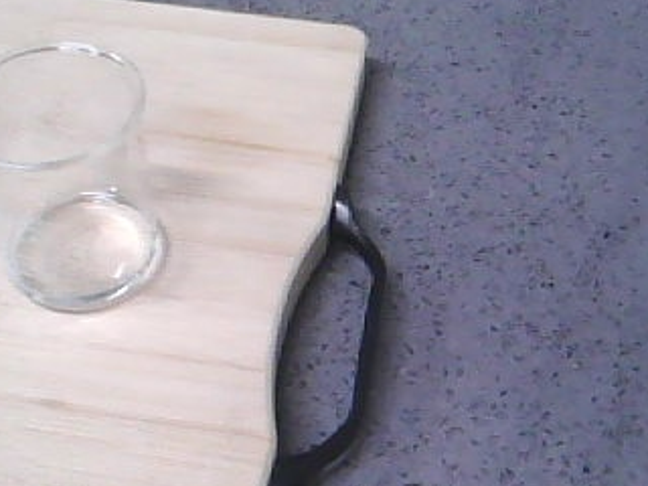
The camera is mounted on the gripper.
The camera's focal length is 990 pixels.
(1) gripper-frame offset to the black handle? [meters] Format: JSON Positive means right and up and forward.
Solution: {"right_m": -0.011, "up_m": -0.093, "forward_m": 0.110}
